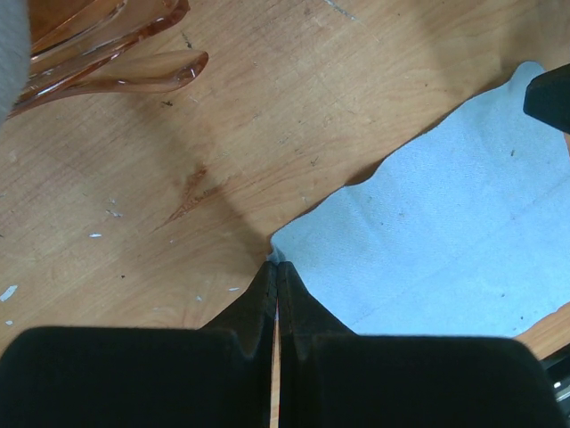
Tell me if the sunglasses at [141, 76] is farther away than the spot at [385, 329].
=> no
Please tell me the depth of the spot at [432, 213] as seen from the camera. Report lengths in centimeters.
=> 15.5 cm
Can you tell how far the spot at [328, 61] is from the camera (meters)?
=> 0.121 m
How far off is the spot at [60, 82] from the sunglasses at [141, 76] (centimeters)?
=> 2.2 cm
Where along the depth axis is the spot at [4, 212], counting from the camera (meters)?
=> 0.120 m
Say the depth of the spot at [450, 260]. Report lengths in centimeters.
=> 16.8 cm
